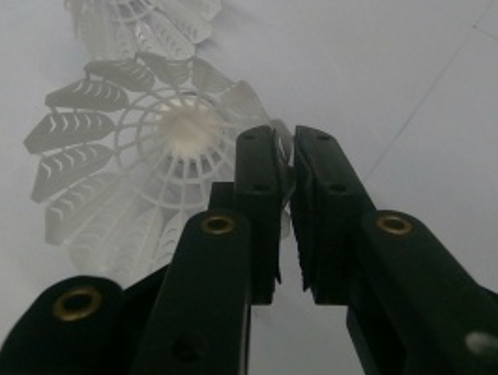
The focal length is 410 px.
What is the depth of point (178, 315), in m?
0.053
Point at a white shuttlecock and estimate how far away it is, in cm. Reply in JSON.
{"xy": [133, 137], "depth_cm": 16.1}
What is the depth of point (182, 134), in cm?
16.4
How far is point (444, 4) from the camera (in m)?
0.198
